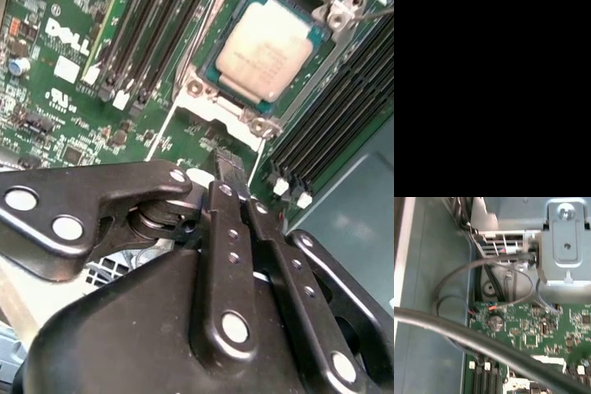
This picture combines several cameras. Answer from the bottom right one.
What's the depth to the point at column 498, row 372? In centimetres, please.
22 cm
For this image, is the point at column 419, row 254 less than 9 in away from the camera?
Yes
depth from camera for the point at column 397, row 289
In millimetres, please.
107 mm
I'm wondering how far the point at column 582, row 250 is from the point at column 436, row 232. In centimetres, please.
14 cm
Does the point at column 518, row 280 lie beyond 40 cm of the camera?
No
